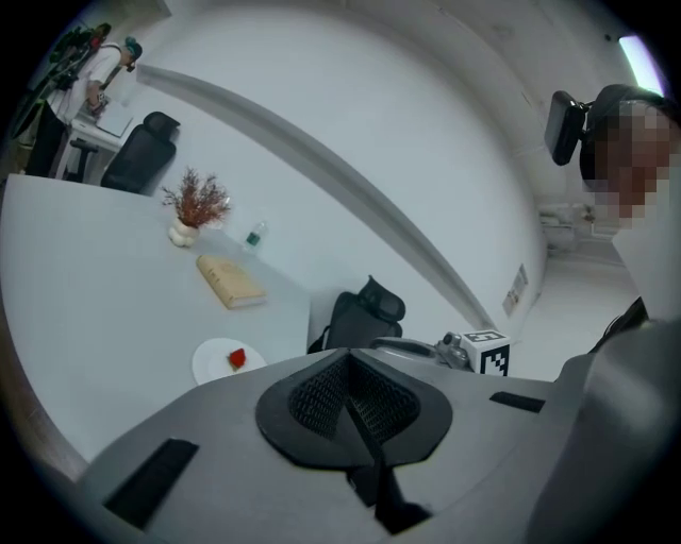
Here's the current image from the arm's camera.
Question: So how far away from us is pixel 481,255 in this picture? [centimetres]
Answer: 104.7 centimetres, roughly.

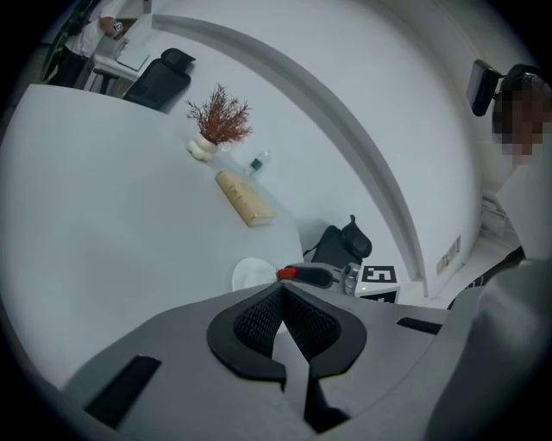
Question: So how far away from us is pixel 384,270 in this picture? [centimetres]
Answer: 16.3 centimetres, roughly.

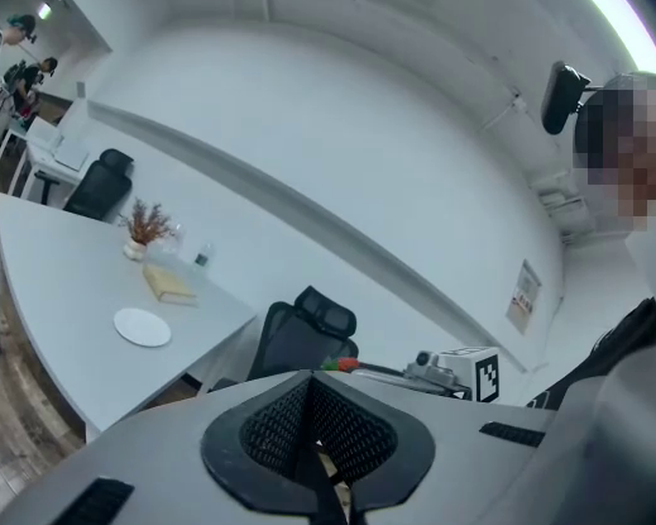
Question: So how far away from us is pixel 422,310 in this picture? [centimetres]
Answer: 124.4 centimetres, roughly.

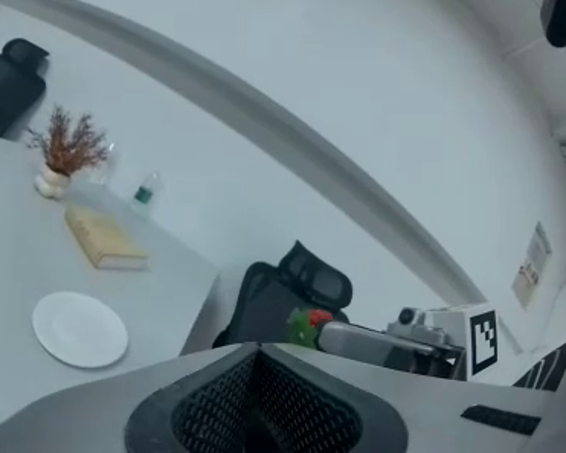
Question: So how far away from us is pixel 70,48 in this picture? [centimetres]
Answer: 78.8 centimetres, roughly.

